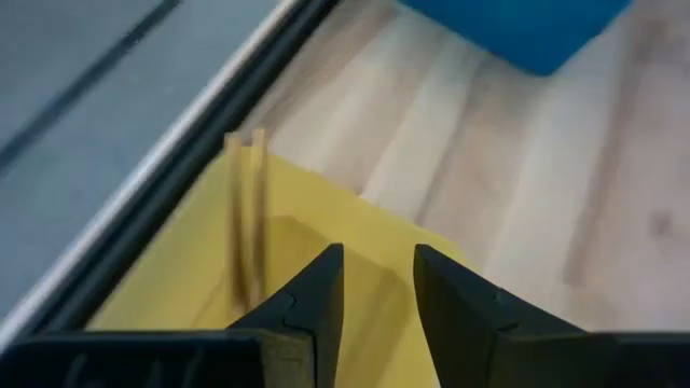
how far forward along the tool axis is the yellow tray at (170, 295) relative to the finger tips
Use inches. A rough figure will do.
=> Roughly 3 in ahead of the tips.
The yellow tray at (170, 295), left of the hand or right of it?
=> Left, that's it.
